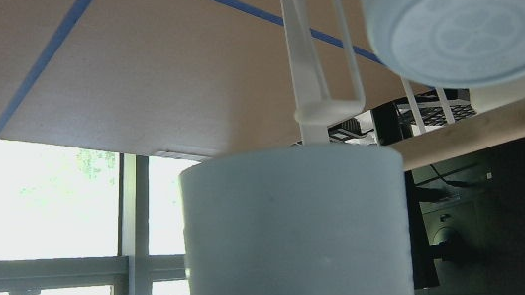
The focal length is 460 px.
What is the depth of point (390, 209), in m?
0.123
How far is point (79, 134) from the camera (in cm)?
60.4
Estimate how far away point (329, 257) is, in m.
0.110
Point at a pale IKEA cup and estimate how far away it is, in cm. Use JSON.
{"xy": [297, 230], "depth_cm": 11.0}
